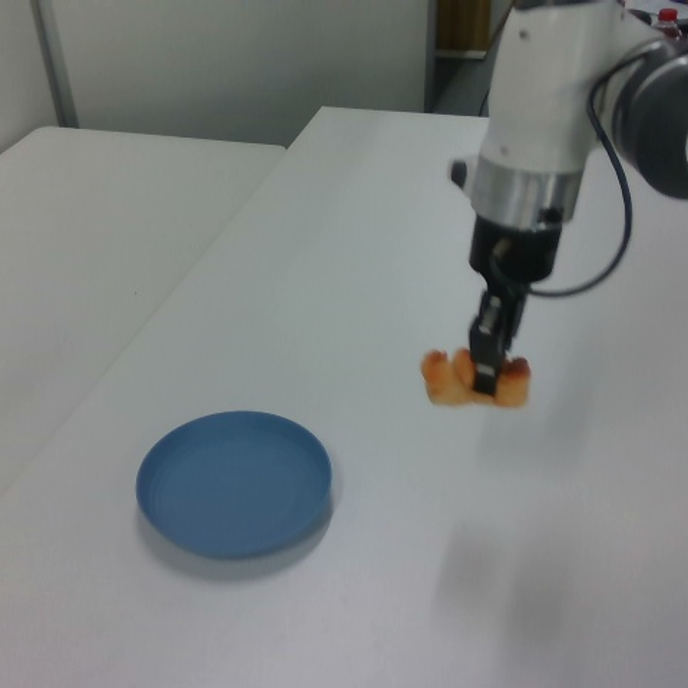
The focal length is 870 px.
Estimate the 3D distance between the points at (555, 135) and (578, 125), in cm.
1.9
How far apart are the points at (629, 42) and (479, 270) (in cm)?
21.7
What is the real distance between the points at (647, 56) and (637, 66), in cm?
1.1
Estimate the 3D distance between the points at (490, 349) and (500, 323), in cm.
2.8
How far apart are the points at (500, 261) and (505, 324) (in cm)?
6.9
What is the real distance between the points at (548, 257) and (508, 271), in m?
0.037
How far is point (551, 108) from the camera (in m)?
0.679
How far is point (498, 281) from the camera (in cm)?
76.7
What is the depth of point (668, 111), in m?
0.620
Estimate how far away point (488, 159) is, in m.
0.734
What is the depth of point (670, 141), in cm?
62.3
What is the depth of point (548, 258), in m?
0.760
